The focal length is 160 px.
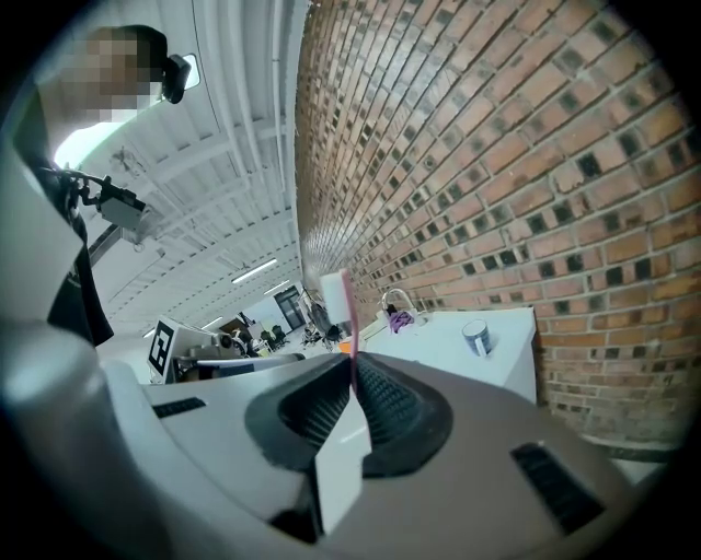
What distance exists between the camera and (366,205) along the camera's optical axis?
2.724ft

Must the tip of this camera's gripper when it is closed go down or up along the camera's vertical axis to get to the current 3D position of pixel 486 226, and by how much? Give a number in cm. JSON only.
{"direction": "up", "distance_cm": 19.5}

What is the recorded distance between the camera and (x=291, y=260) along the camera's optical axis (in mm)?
4805

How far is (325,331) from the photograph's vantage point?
9.351 feet

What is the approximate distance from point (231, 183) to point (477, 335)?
2.420 metres

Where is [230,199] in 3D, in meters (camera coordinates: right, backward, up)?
(-1.672, -1.848, 1.065)

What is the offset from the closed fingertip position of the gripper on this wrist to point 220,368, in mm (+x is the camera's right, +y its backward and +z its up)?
(-116, -12, -32)

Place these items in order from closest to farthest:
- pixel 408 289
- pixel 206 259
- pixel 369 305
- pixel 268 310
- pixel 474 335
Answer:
pixel 474 335, pixel 408 289, pixel 369 305, pixel 206 259, pixel 268 310

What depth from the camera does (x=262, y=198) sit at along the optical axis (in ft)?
7.333

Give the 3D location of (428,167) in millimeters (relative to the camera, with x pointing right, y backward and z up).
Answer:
(244, -443, 348)

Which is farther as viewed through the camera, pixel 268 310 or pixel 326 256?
pixel 268 310

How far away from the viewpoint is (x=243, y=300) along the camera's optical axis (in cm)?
467.4

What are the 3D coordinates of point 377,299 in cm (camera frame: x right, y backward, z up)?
(20.2, -131.1, -17.9)

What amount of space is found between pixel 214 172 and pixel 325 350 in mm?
3713

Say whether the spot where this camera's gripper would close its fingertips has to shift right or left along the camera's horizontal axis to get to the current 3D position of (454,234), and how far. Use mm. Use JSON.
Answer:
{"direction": "right", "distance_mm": 348}

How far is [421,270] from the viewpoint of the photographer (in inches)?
28.41

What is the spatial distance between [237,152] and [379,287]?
1.701 meters

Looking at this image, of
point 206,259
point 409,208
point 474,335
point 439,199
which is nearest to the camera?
point 474,335

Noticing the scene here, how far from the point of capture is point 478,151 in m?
0.296

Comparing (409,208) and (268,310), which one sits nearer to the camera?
(409,208)

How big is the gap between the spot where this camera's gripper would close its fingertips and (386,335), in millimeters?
944

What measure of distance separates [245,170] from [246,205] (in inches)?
39.67

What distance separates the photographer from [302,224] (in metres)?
2.341

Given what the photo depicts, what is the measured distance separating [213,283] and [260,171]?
3.836 meters

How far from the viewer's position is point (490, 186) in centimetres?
32.1

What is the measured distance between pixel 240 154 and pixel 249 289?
14.297 ft

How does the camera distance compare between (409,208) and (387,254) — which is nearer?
(409,208)
